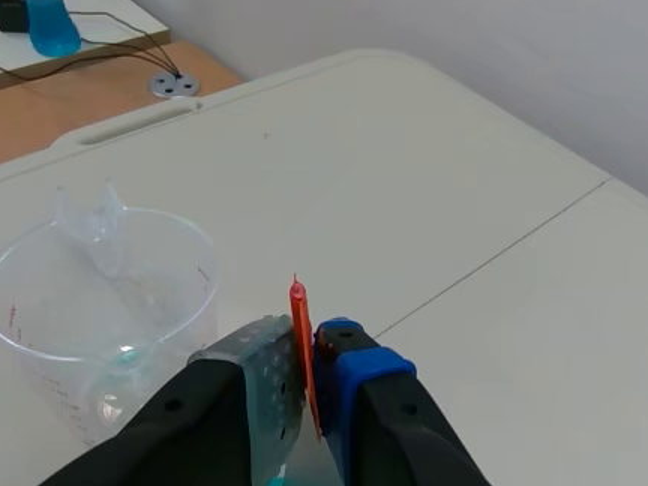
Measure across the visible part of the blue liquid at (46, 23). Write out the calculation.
Real span ≈ 5.6 cm
Edges: (31, 26), (69, 19)
Span in pixels = √((69 - 31)² + (26 - 19)²) = 39 px
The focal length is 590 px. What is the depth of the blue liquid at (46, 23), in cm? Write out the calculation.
Depth = focal length × real span / span in pixels = 590 × 5.6 / 39 = 84.7 cm
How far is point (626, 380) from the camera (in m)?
0.355
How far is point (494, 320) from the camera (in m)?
0.373
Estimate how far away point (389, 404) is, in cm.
9.3
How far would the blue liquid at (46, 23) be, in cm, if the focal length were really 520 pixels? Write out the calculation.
Depth = focal length × real span / span in pixels = 520 × 5.6 / 39 = 74.7 cm
